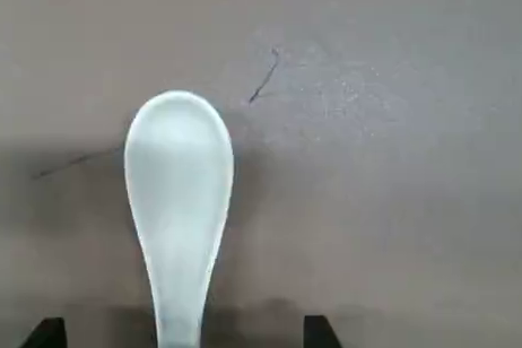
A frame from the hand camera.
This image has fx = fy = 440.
gripper tip distance to the spoon at (x=179, y=191) - 2.0 inches.
